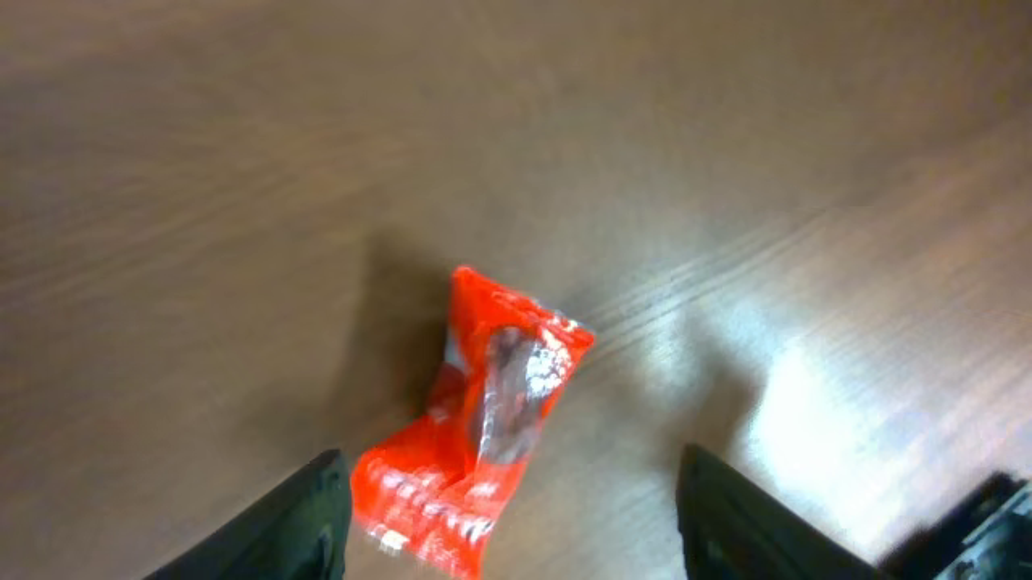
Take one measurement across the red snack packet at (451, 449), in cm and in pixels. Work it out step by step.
True size ≈ 14.8 cm
Opposite edges: (404, 548), (525, 297)
Size in the image = √((525 - 404)² + (548 - 297)²) = 279 px
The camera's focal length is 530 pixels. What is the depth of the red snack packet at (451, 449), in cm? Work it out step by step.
Depth = focal length · true size / size in the image = 530 · 14.8 / 279 = 28.1 cm
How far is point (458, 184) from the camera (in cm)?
31.7
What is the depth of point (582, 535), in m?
0.359
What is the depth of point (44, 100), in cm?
24.9
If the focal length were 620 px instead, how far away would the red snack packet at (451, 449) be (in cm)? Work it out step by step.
Depth = focal length · true size / size in the image = 620 · 14.8 / 279 = 32.9 cm
